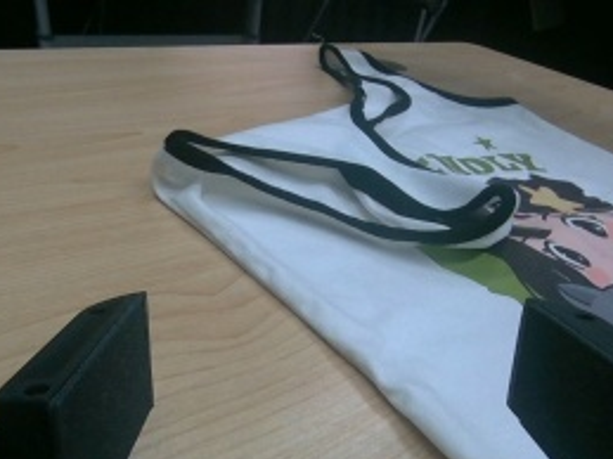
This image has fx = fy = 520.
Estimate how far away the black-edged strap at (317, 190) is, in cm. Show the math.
Actual span ≈ 14.4 cm
Endpoints: (197, 170), (505, 222)
Span in pixels = √((505 − 197)² + (222 − 170)²) = 312 px
Distance = focal length × actual span ÷ span in pixels = 520 × 14.4 ÷ 312 = 24.0 cm
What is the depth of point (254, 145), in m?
0.279
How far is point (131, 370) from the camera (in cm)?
9.0
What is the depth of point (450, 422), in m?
0.157
